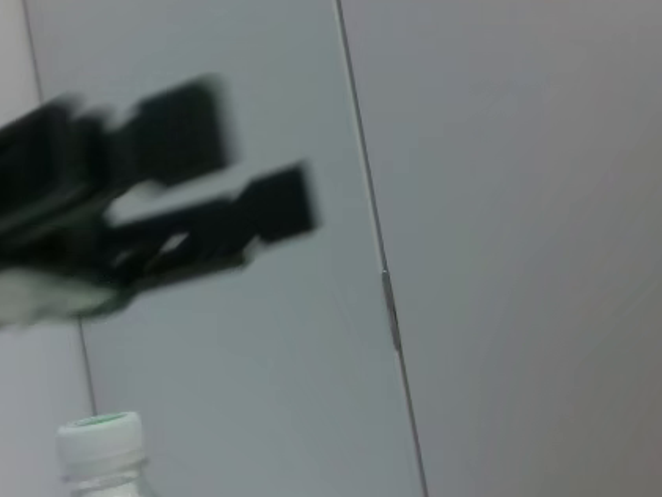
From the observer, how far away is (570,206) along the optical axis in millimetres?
488

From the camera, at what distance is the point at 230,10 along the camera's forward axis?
0.657 m

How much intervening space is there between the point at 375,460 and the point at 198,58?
0.310 metres

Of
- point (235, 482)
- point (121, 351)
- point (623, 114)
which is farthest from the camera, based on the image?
point (121, 351)

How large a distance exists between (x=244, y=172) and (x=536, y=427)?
10.74 inches

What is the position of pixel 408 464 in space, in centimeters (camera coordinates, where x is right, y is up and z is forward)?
(4.8, -13.4, 59.5)

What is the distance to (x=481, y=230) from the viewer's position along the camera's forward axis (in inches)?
20.81

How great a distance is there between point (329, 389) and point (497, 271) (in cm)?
16.7

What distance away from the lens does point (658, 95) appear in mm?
448

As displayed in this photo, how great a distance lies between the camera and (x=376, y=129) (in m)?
0.574

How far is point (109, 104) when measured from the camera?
0.788 metres

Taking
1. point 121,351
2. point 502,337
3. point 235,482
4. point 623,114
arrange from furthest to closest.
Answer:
point 121,351
point 235,482
point 502,337
point 623,114

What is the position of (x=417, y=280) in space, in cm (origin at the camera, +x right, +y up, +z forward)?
(5.1, -1.9, 56.8)

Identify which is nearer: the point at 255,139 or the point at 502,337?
the point at 502,337

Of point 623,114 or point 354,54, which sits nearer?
point 623,114

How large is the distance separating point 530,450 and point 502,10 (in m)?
0.235

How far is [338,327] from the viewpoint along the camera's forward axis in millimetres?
623

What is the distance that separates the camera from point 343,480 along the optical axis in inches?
25.20

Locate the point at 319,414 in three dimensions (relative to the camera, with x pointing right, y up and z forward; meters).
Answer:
(-0.008, -0.113, 0.648)

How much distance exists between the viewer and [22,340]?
0.849 meters

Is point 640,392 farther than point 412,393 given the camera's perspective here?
No

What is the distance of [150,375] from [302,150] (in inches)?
11.13

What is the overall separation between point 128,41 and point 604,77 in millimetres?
419
